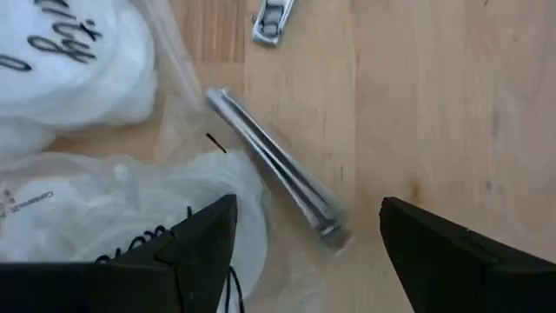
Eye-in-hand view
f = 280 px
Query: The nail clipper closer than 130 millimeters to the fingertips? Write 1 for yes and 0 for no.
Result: 1
